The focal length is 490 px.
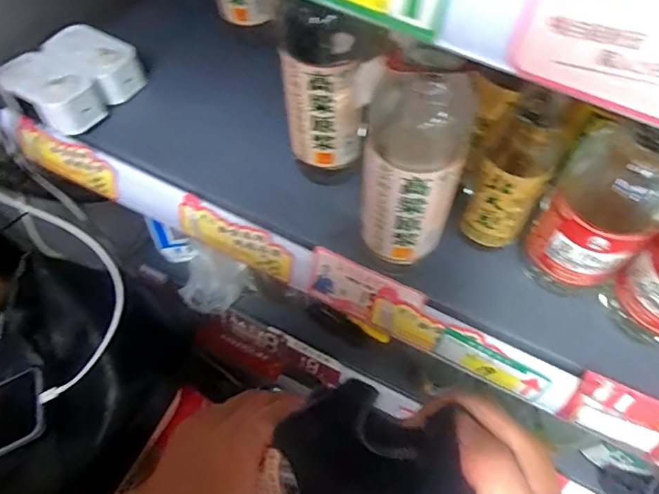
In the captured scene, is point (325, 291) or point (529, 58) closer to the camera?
point (529, 58)

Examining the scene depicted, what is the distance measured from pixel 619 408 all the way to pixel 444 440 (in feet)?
0.733

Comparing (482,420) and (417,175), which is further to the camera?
(417,175)

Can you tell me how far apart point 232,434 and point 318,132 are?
0.760 ft

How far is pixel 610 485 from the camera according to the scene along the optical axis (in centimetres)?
58.2

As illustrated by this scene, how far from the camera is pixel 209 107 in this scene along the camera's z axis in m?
0.560

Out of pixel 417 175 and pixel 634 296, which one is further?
pixel 634 296

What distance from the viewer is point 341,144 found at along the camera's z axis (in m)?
0.405

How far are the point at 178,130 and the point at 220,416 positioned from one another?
1.080 feet

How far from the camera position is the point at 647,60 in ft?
0.443

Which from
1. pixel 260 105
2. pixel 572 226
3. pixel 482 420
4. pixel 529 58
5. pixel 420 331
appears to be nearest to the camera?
pixel 529 58

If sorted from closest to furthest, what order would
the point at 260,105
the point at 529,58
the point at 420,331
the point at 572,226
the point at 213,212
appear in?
the point at 529,58 → the point at 572,226 → the point at 420,331 → the point at 213,212 → the point at 260,105

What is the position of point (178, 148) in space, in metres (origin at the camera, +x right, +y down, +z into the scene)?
(-0.168, -0.111, 0.567)

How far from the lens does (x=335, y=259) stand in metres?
0.411

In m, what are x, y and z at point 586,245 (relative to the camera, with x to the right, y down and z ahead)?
(0.176, -0.001, 0.323)

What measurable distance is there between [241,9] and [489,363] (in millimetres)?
422

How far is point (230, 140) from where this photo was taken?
59.2 centimetres

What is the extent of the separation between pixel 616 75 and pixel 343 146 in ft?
0.916

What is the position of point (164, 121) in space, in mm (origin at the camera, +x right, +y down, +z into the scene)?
(-176, -135, 544)

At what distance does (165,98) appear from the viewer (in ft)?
1.755

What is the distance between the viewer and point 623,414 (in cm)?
35.1

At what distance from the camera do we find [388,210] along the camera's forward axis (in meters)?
0.329

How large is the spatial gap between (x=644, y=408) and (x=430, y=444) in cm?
23.4
